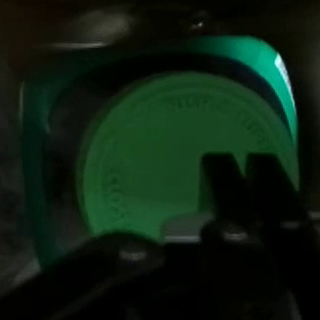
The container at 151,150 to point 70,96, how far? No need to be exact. 0.03 meters
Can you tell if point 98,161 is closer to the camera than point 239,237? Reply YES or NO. NO
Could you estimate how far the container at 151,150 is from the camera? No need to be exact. 0.18 meters
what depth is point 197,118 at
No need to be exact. 0.19 meters
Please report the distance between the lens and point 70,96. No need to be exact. 0.20 meters
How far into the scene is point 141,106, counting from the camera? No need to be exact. 0.18 meters
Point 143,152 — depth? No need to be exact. 0.18 meters
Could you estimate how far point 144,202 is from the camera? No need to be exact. 0.19 meters
